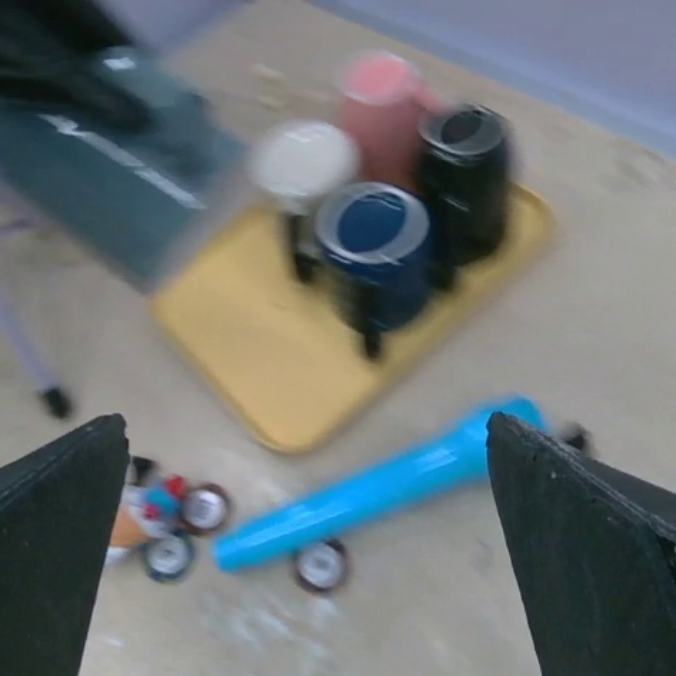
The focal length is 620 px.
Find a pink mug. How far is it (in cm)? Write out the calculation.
Position in the image: (390, 100)
Opposite edges: (362, 173), (402, 59)
Apparent span = sqrt((402 - 362)^2 + (173 - 59)^2) = 121 px
True span: about 9.5 cm
Distance = focal length * true span / apparent span = 620 * 9.5 / 121 = 48.7 cm
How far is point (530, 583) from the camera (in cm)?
11.4
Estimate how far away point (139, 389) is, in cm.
52.3
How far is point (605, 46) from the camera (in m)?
0.539
